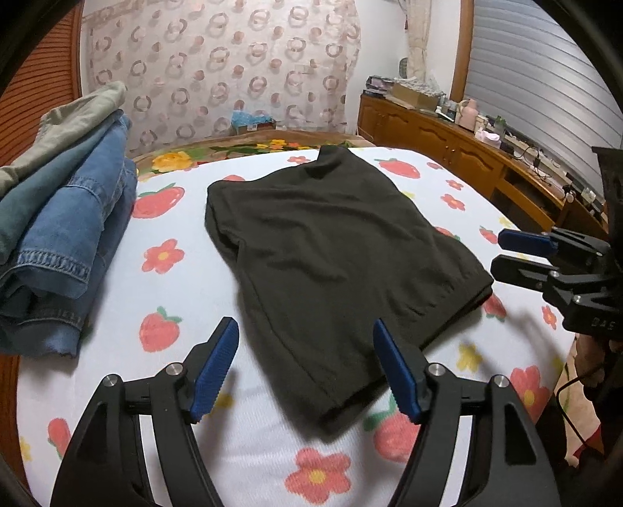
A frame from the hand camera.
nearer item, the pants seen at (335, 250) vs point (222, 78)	pants seen at (335, 250)
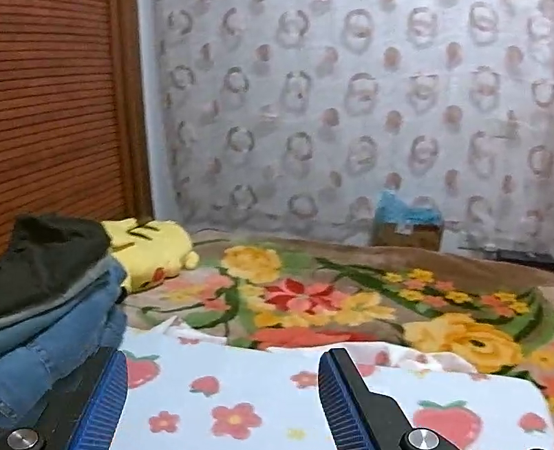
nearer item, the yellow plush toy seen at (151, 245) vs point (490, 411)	point (490, 411)
